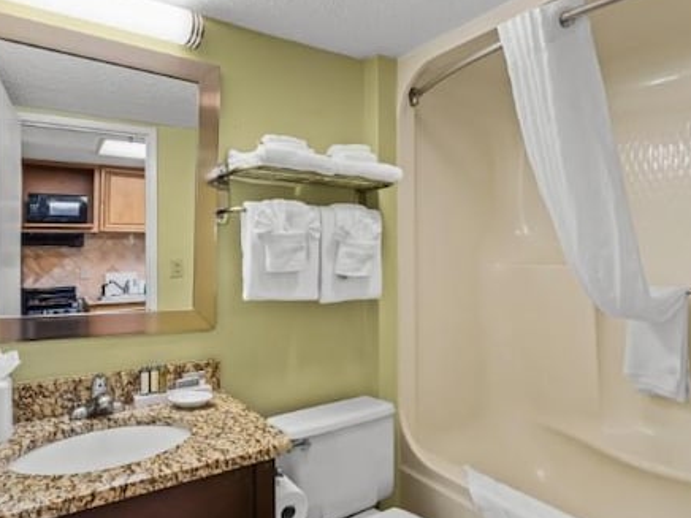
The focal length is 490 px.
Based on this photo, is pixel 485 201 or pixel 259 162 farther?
pixel 485 201

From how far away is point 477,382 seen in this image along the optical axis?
8.12ft

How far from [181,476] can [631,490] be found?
1869mm

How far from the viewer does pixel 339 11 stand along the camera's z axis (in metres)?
1.77

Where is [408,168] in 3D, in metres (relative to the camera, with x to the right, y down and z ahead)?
(0.27, -0.39, 2.18)

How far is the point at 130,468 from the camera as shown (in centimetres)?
109

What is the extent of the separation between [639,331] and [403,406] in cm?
101

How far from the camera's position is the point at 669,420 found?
202 cm

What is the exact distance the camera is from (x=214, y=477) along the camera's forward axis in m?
1.17

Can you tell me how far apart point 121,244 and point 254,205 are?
1.50 feet

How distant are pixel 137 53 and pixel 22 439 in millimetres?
1238

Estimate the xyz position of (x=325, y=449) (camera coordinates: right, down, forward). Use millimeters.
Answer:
(-72, 680, 1712)

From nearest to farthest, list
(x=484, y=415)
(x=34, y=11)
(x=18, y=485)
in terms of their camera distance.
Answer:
(x=18, y=485)
(x=34, y=11)
(x=484, y=415)

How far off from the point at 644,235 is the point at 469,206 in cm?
77

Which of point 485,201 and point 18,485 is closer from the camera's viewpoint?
point 18,485

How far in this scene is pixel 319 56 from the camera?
206 centimetres

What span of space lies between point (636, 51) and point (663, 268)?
3.09 ft

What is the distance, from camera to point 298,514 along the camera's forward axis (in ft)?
4.71

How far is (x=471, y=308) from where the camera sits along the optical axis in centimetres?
247

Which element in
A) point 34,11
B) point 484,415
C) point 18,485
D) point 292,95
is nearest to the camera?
point 18,485

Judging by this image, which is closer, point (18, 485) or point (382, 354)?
point (18, 485)

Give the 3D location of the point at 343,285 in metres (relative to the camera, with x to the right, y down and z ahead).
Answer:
(-0.01, 0.11, 1.89)

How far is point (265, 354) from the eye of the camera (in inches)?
74.2
